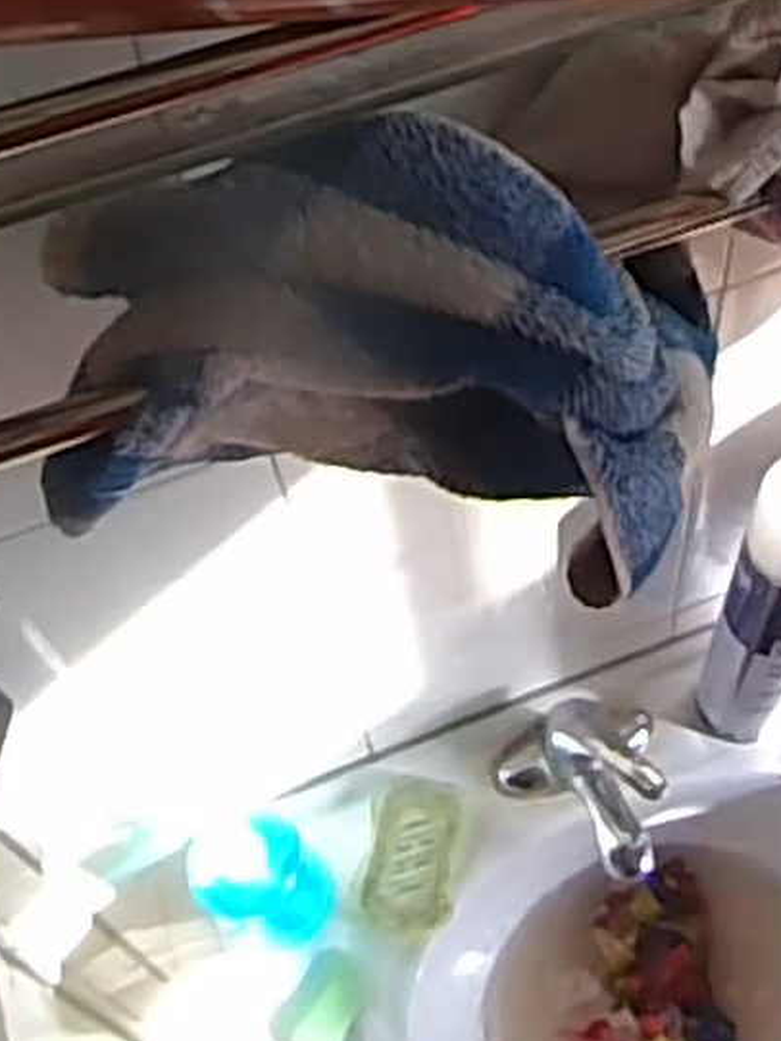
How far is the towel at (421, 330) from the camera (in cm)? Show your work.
Opposite edges: (80, 360), (716, 360)
Actual size ~ 21.5 cm
Size in the image = 716 - 80 = 636 px
Focal length ~ 1400 px
Distance from the camera = focal length * actual size / size in the image = 1400 * 21.5 / 636 = 47.3 cm
